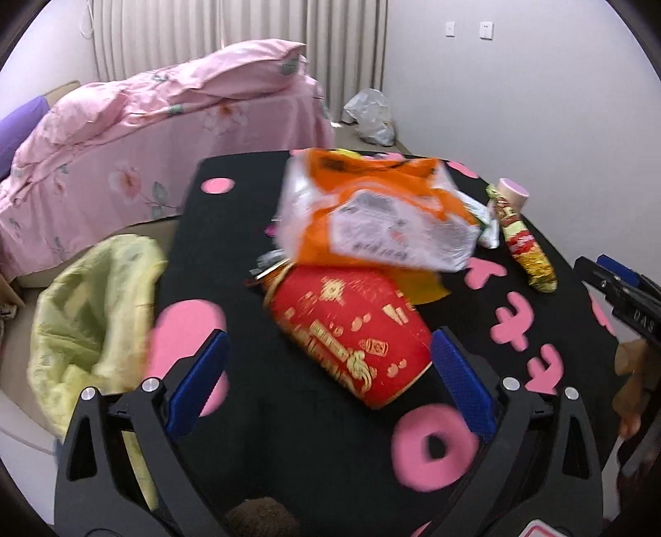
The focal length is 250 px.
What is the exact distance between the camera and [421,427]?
0.409ft

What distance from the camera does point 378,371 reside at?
111 millimetres

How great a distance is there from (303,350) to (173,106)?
54.7 cm

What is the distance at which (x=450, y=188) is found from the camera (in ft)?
0.60

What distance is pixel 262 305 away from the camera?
0.18 metres

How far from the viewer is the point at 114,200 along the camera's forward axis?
0.49m

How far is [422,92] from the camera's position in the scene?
1223 mm

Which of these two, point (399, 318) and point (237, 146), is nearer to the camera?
point (399, 318)

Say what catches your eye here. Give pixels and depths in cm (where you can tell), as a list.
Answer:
- yellow-green bag [95, 314]
- black table [231, 256]: 21.2 cm
- red paper cup [351, 330]: 11.7 cm
- long yellow snack wrapper [524, 243]: 22.4 cm
- pink capped cup [512, 192]: 26.4 cm
- orange-and-white wrapper [372, 215]: 14.4 cm

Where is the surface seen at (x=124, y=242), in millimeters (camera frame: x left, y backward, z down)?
(242, -230, -26)

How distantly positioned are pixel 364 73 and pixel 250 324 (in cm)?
235.0

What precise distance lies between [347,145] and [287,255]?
1.76 metres

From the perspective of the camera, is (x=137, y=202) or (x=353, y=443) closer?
(x=353, y=443)

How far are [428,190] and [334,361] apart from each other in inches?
5.73

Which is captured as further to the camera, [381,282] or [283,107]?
[283,107]

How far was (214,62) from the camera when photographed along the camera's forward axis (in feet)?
1.19

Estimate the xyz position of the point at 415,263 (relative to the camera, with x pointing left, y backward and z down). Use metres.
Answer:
(-0.048, -0.134, 0.000)

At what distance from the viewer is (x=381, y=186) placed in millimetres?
175
